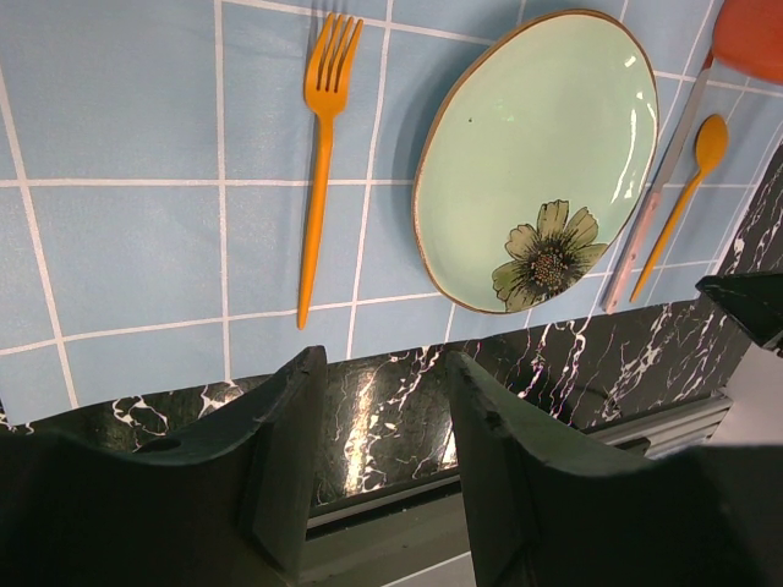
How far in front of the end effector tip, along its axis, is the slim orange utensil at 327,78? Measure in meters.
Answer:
0.156 meters.
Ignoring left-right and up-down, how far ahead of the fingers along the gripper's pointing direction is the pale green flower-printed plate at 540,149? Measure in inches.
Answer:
7.8 inches.
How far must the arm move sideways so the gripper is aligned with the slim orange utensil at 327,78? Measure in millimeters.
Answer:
Left: 32 millimeters.
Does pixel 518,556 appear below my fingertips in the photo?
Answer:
Yes.
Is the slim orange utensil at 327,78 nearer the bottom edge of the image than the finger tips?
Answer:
No.
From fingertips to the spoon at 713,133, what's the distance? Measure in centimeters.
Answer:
39.8 centimeters.
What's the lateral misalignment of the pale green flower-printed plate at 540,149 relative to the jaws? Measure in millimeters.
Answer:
Right: 98 millimeters.
